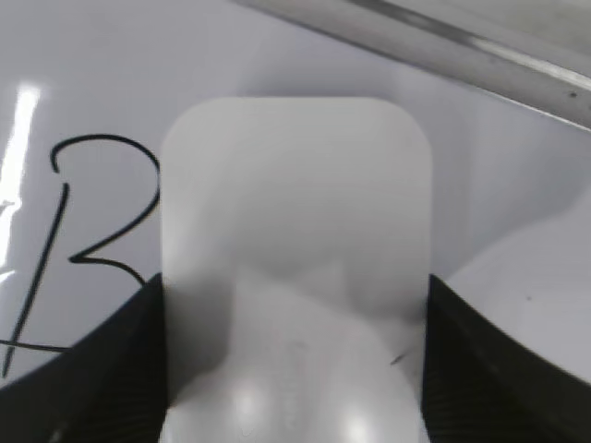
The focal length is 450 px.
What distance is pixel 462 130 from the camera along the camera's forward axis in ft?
0.392

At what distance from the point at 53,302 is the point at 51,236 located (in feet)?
0.068

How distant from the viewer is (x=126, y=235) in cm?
13.1

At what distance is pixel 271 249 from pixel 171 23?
6.4 centimetres

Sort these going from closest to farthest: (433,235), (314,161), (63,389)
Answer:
(63,389) < (314,161) < (433,235)

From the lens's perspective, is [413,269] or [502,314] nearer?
[413,269]

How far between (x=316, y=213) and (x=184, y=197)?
30 mm

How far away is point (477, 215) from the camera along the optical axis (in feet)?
0.409

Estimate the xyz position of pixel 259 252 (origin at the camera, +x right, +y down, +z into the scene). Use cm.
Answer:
(-0.9, 1.1, 10.4)

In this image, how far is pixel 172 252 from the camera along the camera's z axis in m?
0.105

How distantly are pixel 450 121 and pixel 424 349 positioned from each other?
0.058 m

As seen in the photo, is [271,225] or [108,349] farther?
[271,225]

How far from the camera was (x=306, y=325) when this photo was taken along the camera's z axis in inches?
4.14

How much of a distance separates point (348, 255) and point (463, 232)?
0.134 feet

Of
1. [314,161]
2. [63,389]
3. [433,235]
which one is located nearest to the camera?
[63,389]

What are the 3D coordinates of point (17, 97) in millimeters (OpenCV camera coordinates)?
(-75, -29, 123)

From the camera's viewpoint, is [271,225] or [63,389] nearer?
[63,389]

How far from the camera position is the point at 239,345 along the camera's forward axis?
4.17 inches

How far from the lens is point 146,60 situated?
0.390 feet

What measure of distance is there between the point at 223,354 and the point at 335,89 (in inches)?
2.83

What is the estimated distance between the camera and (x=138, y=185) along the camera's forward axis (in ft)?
0.418

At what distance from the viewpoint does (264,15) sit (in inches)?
4.54

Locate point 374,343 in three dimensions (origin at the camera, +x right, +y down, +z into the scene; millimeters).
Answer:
(18, 32, 106)
